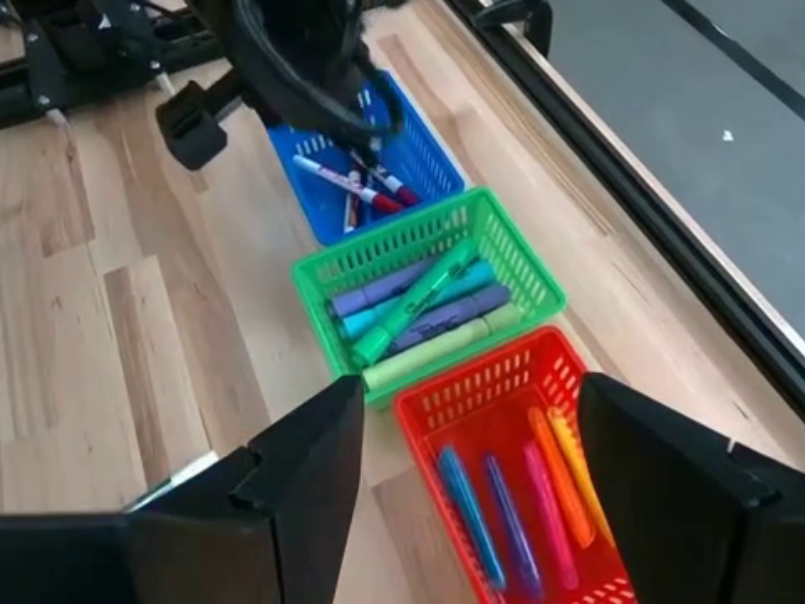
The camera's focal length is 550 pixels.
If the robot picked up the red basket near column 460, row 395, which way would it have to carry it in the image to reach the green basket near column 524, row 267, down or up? up
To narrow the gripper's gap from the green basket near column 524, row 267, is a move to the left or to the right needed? right
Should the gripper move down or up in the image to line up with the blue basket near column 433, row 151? up
